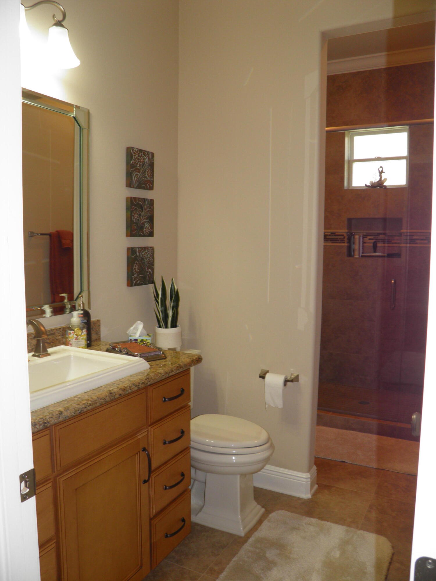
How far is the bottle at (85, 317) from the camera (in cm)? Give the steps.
Endpoints: (79, 295), (92, 342)
True size ≈ 22.2 cm
Apparent size = sqrt((92 - 79)^2 + (342 - 295)^2) = 49 px
Focal length ≈ 470 px
Depth = focal length * true size / apparent size = 470 * 22.2 / 49 = 212.9 cm
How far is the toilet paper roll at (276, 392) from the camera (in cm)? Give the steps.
Endpoints: (275, 373), (273, 407)
True size ≈ 18.3 cm
Apparent size = sqrt((275 - 273)^2 + (407 - 373)^2) = 34 px
Depth = focal length * true size / apparent size = 470 * 18.3 / 34 = 253.0 cm
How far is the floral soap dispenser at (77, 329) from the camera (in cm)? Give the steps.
Endpoints: (75, 311), (76, 347)
True size ≈ 15.7 cm
Apparent size = sqrt((76 - 75)^2 + (347 - 311)^2) = 36 px
Depth = focal length * true size / apparent size = 470 * 15.7 / 36 = 205.0 cm
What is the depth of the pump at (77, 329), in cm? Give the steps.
Endpoints: (76, 311), (76, 347)
True size ≈ 15.6 cm
Apparent size = 347 - 311 = 36 px
Depth = focal length * true size / apparent size = 470 * 15.6 / 36 = 203.7 cm
